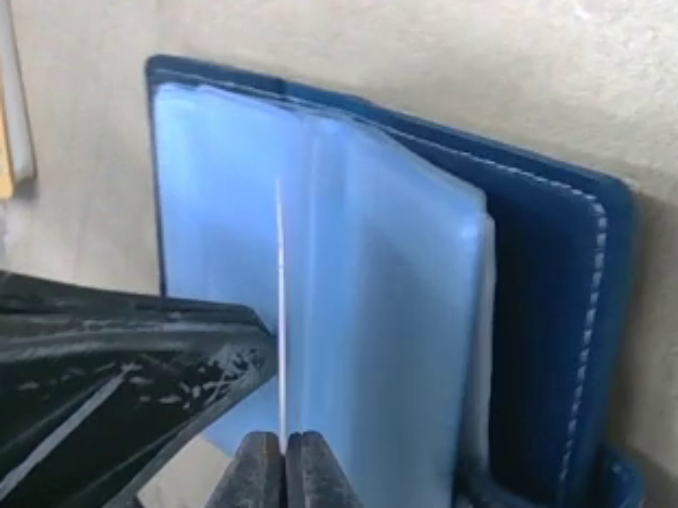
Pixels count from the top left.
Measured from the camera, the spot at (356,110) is 0.191 m away.
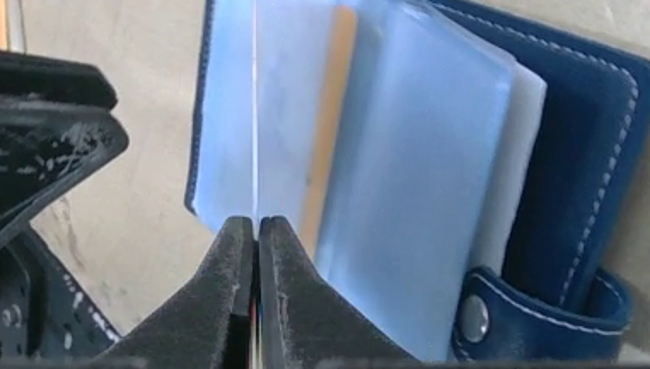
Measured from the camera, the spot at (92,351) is 0.366 m away.
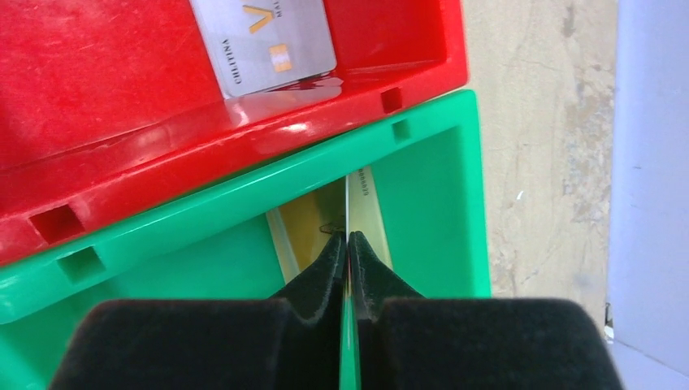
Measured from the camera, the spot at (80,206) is 0.074 m away.
